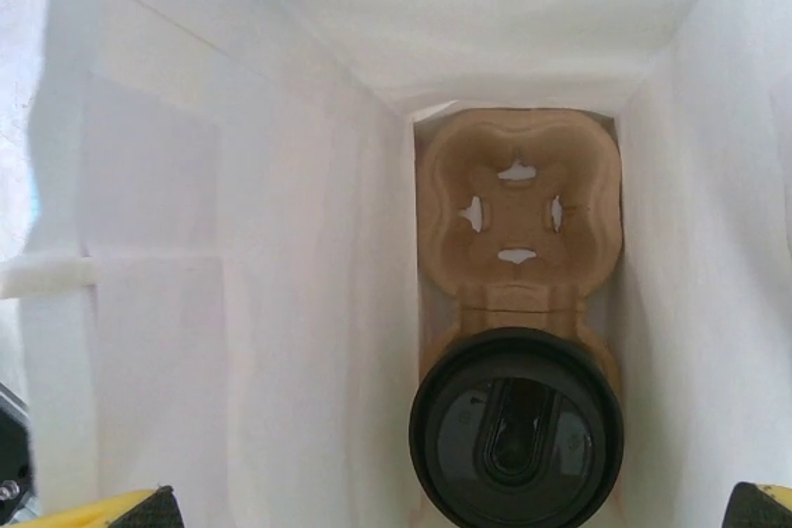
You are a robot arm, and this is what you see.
Should the robot move its gripper left or right to get away from the takeout coffee at column 516, row 437?
left

gripper goes 20 inches forward, fingertips past the brown cardboard carrier at column 518, row 212?
Yes

Determine whether the gripper lies to the right or left of the brown cardboard carrier at column 518, row 212 in image coordinates.
left

which way does the brown cardboard carrier at column 518, row 212 move in the image to get to the takeout coffee at column 516, row 437, up or down?
down

Along the camera's depth axis, is the takeout coffee at column 516, row 437 closer or farther than the brown cardboard carrier at column 518, row 212?
closer

